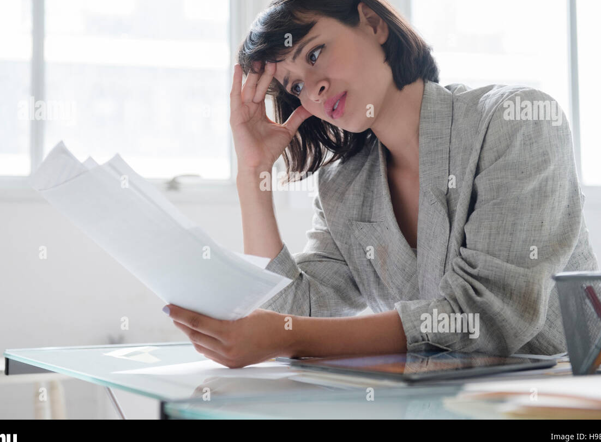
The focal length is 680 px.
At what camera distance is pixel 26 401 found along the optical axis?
87.4 inches

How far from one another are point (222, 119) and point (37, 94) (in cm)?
68

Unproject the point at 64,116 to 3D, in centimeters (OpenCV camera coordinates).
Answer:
(-86, -38, 246)

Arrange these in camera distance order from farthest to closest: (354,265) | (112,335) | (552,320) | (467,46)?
(467,46)
(112,335)
(354,265)
(552,320)

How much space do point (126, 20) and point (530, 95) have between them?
191 centimetres

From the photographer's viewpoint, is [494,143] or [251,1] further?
[251,1]

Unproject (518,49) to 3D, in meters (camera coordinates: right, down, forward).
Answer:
(0.95, -0.75, 3.00)

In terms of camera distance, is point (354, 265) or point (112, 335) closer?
point (354, 265)

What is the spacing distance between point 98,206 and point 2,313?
1871 millimetres

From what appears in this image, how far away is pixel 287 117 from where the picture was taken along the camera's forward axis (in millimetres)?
1418

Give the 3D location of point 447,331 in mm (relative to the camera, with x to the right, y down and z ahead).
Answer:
(168, 126, 787)

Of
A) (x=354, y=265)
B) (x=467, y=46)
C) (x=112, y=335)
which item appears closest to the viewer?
(x=354, y=265)

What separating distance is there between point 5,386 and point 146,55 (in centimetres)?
127

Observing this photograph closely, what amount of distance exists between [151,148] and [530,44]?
67.6 inches

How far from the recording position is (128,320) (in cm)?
239

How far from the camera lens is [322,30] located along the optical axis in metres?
1.16

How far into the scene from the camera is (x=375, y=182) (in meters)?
1.22

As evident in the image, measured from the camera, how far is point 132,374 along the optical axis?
0.63 meters

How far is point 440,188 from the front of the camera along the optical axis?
39.6 inches

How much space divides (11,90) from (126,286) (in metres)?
0.81

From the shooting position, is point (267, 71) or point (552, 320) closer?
point (552, 320)

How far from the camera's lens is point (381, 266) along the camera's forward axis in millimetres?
1147

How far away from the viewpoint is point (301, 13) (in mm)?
1147
